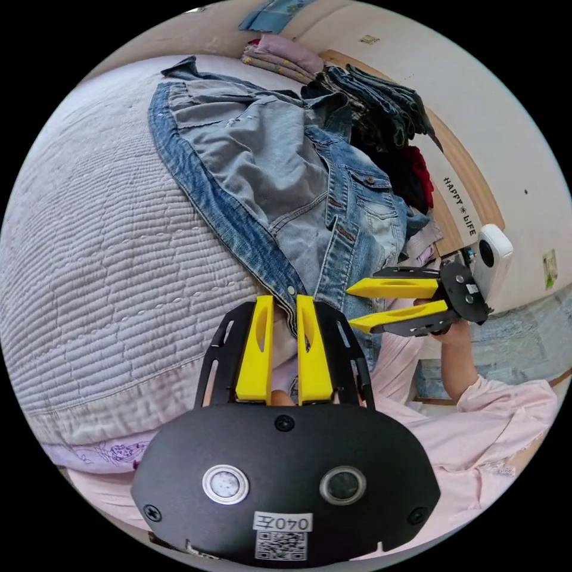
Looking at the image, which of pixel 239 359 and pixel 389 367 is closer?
pixel 239 359

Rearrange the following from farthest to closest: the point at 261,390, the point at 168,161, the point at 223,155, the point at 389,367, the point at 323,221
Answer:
the point at 389,367, the point at 323,221, the point at 223,155, the point at 168,161, the point at 261,390

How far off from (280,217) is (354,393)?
20.3 centimetres

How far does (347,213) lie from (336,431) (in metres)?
0.297

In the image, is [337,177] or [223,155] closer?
[223,155]

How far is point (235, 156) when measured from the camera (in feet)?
0.555

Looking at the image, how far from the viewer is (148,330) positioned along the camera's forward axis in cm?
9.7

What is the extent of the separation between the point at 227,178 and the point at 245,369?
192 millimetres

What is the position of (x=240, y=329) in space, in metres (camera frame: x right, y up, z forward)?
(-0.028, -0.022, 0.090)

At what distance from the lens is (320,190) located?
248mm

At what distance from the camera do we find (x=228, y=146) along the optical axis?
161 mm

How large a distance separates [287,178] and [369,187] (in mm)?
230

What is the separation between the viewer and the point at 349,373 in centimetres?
6.8

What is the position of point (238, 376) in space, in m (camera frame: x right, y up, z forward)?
(-0.023, -0.039, 0.068)

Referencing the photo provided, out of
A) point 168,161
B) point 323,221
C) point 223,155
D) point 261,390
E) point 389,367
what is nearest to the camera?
point 261,390

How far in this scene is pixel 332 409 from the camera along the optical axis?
1.91 inches

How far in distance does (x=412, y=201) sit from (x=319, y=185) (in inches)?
28.06

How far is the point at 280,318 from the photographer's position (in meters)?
0.178

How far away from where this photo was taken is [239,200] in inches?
6.37

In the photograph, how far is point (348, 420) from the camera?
45 mm

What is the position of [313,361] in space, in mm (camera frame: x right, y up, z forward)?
(12, -33, 75)

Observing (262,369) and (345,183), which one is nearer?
(262,369)

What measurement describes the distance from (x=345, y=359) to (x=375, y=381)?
357 millimetres
